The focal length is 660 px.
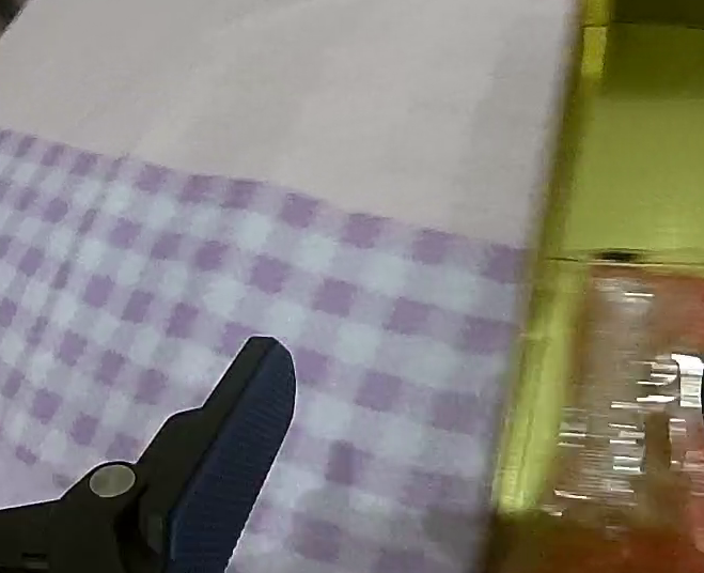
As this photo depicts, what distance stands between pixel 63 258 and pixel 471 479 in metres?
0.193

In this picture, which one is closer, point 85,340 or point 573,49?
point 573,49

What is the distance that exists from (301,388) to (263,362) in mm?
111

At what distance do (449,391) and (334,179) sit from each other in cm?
9.1

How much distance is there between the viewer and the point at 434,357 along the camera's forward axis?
20.9cm

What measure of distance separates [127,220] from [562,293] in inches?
7.18

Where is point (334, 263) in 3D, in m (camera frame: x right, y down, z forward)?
(-0.006, -0.008, 0.230)

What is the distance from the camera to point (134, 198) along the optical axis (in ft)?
0.890

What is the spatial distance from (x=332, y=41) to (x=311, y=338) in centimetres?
13.4

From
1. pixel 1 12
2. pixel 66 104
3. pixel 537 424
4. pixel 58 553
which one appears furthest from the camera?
pixel 1 12

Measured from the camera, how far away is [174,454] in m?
0.089

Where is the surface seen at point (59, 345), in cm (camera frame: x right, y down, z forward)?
(-12.2, 2.8, 25.5)

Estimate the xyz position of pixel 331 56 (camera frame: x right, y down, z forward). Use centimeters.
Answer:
(-1.1, -9.8, 27.1)

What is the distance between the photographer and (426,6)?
26.8cm

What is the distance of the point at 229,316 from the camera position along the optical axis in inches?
9.21

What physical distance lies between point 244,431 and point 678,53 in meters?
0.218

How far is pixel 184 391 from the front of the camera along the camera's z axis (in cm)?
22.8

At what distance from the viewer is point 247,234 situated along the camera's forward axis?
24.5 cm

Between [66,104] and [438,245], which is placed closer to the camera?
[438,245]

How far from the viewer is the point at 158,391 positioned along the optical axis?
0.231 metres

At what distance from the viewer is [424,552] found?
18.6 cm

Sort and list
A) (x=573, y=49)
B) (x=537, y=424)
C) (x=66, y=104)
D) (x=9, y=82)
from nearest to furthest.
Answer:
1. (x=537, y=424)
2. (x=573, y=49)
3. (x=66, y=104)
4. (x=9, y=82)

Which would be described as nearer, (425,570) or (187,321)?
(425,570)
